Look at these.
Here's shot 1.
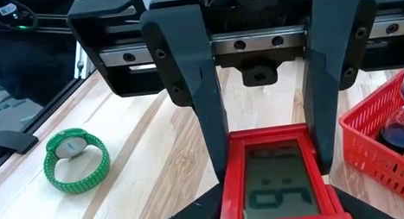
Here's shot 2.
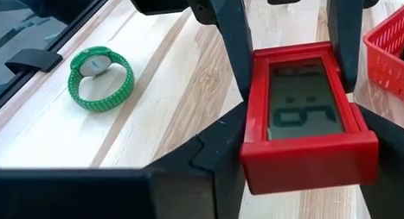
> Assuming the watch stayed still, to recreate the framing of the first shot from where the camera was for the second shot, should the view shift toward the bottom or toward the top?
Toward the top.
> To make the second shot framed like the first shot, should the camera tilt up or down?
Up.
